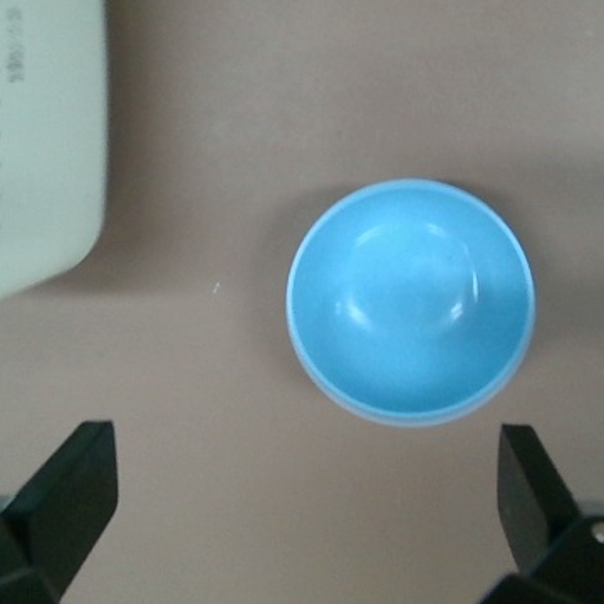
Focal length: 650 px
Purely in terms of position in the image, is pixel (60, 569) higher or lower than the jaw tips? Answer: lower
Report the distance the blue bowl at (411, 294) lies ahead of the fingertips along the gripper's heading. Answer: 23.2 cm
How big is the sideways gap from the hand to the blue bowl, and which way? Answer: right: 4.9 cm
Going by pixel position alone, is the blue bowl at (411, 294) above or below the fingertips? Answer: above
